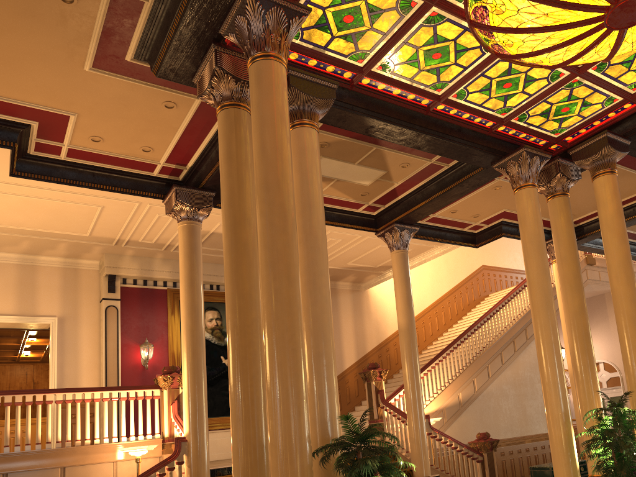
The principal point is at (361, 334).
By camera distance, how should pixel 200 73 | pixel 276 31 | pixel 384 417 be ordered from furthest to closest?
pixel 384 417 → pixel 200 73 → pixel 276 31

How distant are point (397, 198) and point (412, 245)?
3.29 metres

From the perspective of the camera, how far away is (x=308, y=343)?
565cm

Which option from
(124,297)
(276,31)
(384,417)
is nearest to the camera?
(276,31)

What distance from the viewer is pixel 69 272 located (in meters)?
12.1

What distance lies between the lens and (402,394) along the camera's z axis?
11868 millimetres

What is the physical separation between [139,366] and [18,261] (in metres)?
3.34

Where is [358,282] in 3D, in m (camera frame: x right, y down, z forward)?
(-0.10, -1.58, 16.50)

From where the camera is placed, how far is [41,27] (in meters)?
5.41

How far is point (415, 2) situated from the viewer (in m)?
5.54

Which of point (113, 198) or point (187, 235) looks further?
point (113, 198)

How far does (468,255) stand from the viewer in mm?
19722

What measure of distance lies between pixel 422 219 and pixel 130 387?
662 cm

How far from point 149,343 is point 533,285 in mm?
8542

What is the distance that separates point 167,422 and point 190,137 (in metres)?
4.47

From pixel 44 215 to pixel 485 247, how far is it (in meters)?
14.9

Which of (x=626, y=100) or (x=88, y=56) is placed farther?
(x=626, y=100)

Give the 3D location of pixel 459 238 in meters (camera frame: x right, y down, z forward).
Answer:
(2.28, -2.23, 12.53)

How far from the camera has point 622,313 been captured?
25.6 feet

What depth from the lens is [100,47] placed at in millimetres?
5752

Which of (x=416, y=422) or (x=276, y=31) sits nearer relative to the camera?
(x=276, y=31)

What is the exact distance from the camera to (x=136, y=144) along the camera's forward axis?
7.64m

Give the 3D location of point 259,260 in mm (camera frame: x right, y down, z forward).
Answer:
(-881, -643, 4680)
